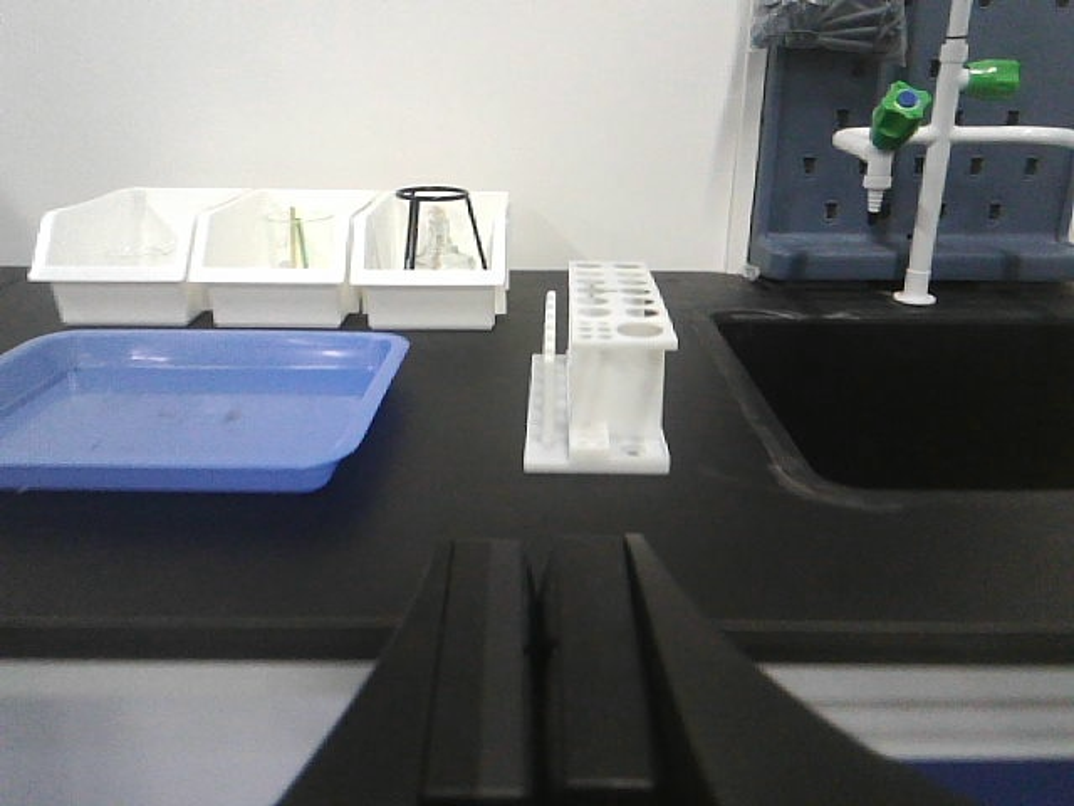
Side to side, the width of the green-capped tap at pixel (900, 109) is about 38 millimeters.
